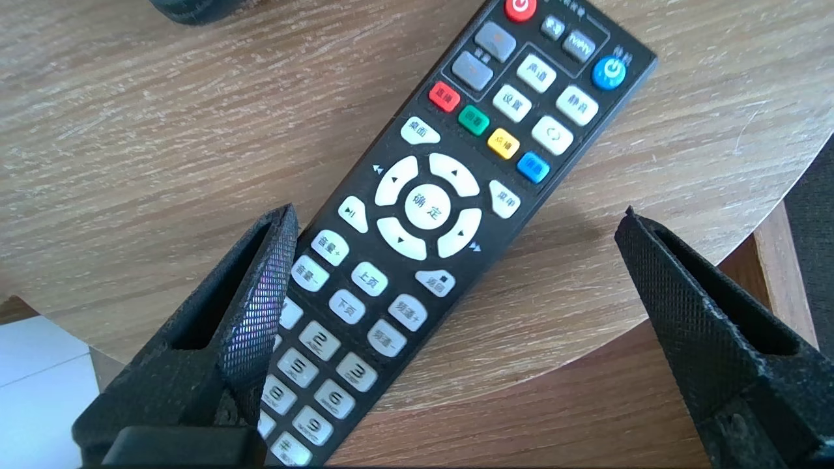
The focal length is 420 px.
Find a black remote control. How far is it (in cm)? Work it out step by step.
Position in the image: (513, 103)
Edge pixels: (352, 170), (481, 275)
Size in the image = sqrt((481 - 352)**2 + (275 - 170)**2) = 166 px
True size ~ 4.6 cm
Depth = focal length * true size / size in the image = 420 * 4.6 / 166 = 11.6 cm
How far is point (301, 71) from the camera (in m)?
0.144
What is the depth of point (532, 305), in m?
0.142
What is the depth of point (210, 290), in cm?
8.2
